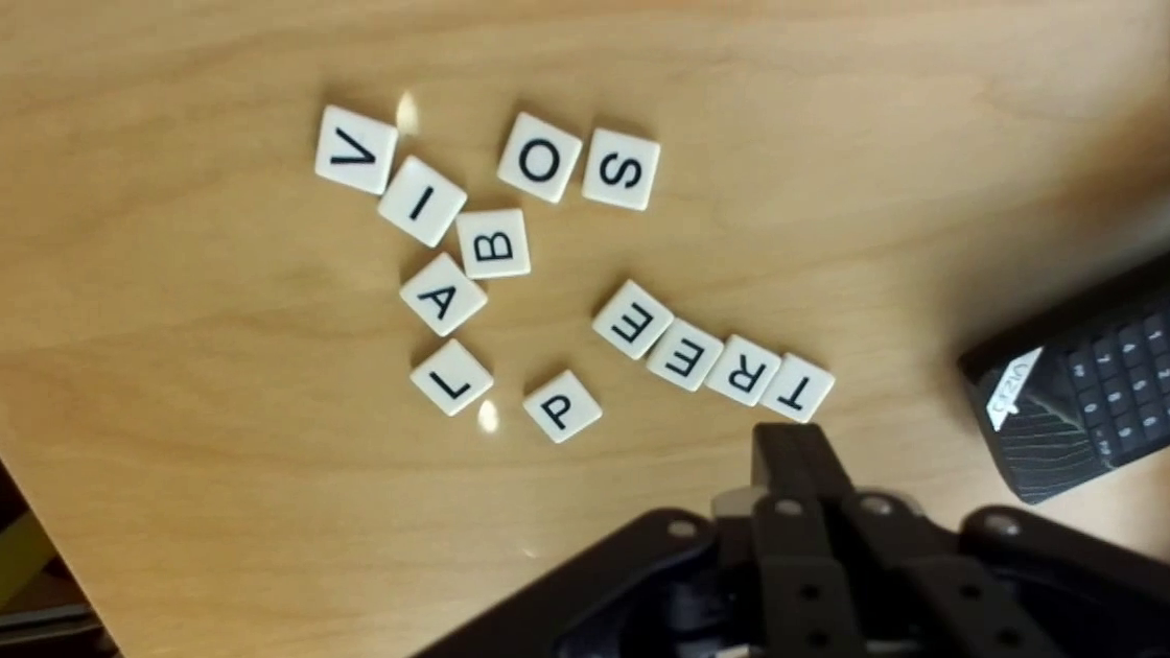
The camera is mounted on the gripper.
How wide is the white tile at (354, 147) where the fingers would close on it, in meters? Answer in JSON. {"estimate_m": 0.019}
